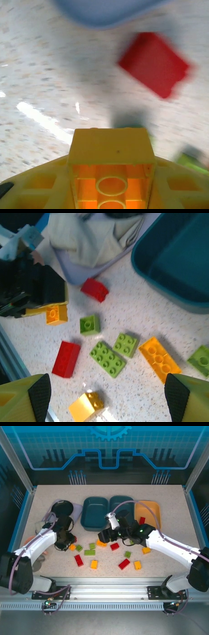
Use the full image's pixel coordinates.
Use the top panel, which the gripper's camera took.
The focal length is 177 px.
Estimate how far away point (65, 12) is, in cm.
11.0
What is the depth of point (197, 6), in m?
0.135
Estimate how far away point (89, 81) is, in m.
0.141
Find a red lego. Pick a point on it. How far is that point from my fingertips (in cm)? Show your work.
Where the fingertips would meet: pixel (111, 165), depth ≈ 9.3 cm
Red lego: pixel (154, 63), depth ≈ 11.3 cm
Forward = object depth - fingertip depth = 11.3 - 9.3 = 2.0 cm
Right of the fingertips ≈ 2.8 cm
Down from the fingertips ≈ -5.7 cm
Distance = sqrt(forward^2 + right^2 + down^2) = sqrt(2.0^2 + 2.8^2 + (-5.7)^2) = 6.7 cm
